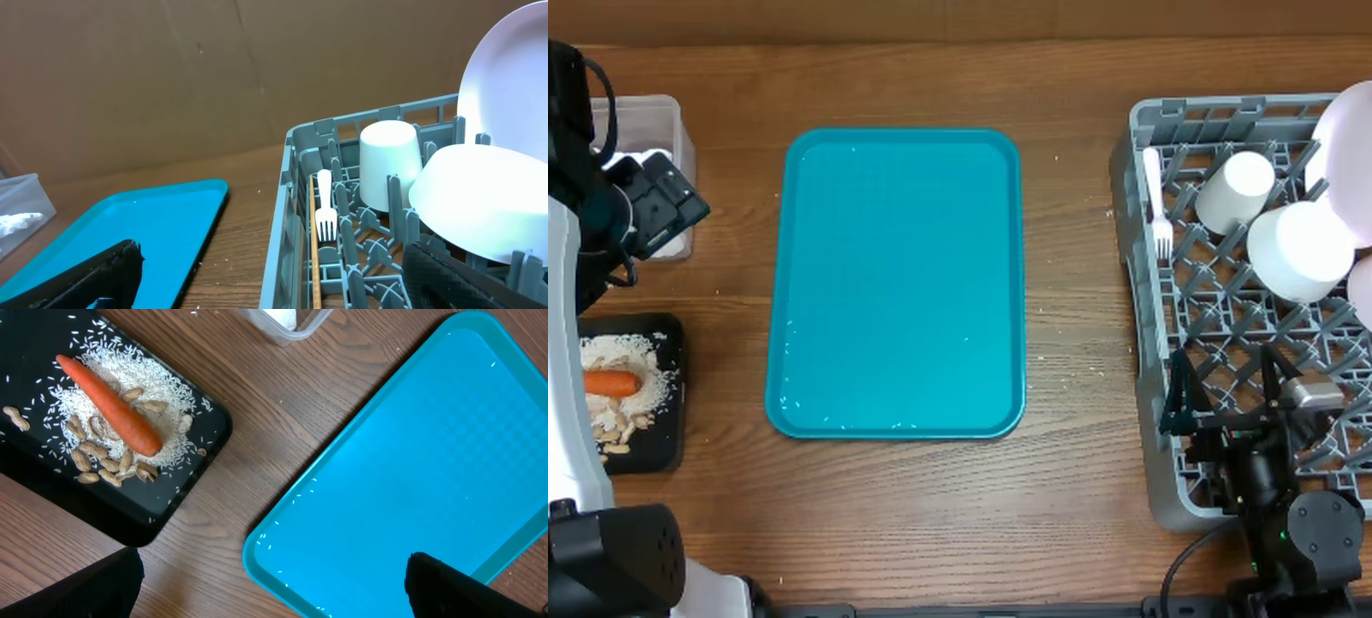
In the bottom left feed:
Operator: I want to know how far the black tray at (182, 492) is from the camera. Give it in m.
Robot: The camera is 0.327 metres from the black tray at (182, 492).
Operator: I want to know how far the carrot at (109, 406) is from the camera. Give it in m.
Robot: The camera is 0.276 metres from the carrot at (109, 406).
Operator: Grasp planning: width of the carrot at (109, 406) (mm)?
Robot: I'd say 25 millimetres.
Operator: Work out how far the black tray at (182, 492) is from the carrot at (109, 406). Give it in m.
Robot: approx 0.119 metres
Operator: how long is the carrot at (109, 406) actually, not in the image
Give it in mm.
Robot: Roughly 140 millimetres at its longest.
